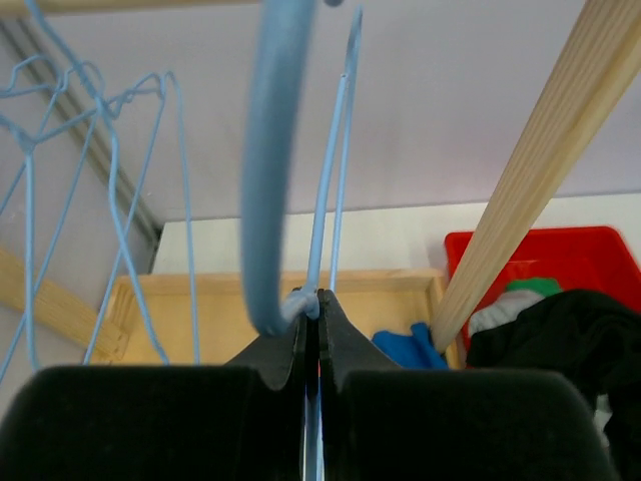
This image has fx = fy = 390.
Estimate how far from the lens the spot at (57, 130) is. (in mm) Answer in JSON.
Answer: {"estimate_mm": 546}
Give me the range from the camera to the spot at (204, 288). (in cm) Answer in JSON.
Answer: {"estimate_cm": 69}
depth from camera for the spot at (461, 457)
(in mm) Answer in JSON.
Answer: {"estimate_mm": 29}
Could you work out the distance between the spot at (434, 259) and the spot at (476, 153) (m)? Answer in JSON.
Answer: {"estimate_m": 0.20}
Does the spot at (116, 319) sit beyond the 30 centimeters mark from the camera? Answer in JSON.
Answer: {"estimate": true}
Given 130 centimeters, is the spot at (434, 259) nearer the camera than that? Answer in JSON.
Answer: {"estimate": true}
